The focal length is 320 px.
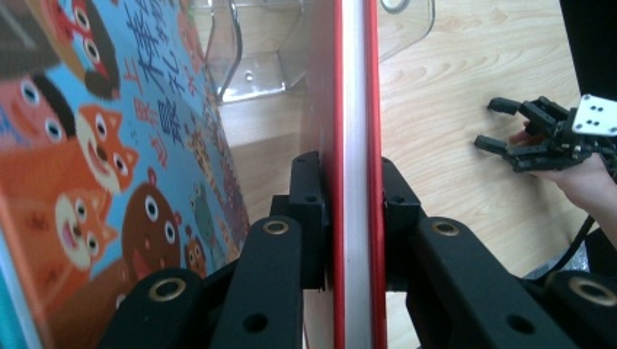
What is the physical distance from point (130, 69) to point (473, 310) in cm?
15.1

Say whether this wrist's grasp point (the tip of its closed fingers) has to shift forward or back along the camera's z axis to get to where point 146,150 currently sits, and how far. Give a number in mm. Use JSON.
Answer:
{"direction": "forward", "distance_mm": 19}

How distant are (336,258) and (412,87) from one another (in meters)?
0.404

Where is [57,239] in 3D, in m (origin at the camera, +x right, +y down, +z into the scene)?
(-0.057, 0.015, 0.071)

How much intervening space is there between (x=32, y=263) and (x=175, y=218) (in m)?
0.079

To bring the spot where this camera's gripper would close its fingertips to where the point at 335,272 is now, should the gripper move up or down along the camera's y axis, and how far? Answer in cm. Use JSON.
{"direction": "down", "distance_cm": 2.2}

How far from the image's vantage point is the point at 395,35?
0.297 meters

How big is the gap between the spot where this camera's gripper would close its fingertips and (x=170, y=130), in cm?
10.4

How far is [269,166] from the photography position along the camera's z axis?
1.121 ft

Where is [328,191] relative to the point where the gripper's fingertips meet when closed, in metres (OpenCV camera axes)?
(-0.004, 0.003, -0.022)

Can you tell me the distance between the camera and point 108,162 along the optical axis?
0.101 metres

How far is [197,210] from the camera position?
0.576 ft

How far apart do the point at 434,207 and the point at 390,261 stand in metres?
0.383

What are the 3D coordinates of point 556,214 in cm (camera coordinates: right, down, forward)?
(43.4, 7.0, 54.8)

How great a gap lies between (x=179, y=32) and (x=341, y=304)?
243 mm

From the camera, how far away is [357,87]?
8.5 centimetres

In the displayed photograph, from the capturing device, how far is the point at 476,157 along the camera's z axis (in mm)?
474

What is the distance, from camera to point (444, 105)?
45.4cm

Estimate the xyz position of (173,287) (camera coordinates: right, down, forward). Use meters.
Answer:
(-0.026, 0.022, 0.061)

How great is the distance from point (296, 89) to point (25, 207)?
0.315 m

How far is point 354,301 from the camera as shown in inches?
3.00

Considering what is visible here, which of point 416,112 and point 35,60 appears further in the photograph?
point 416,112

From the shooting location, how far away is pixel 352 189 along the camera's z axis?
81 mm

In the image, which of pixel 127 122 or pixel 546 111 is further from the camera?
pixel 546 111

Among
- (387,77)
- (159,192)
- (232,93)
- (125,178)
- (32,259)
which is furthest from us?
(387,77)

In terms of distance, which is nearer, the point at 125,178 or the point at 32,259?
the point at 32,259

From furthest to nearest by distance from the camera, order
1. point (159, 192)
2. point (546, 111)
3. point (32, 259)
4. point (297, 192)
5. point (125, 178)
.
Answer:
point (546, 111) → point (159, 192) → point (125, 178) → point (297, 192) → point (32, 259)
